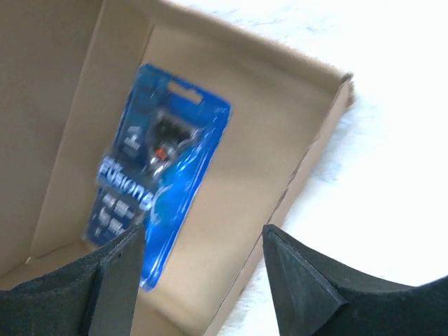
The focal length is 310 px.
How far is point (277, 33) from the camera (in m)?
0.231
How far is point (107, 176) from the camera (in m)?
0.279
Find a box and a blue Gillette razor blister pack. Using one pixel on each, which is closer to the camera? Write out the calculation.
Box: pixel (22, 66), depth: about 17.7 cm
Blue Gillette razor blister pack: pixel (153, 164), depth: about 27.5 cm
Depths: 17.7 < 27.5
Answer: box
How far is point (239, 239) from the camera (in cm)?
25.5
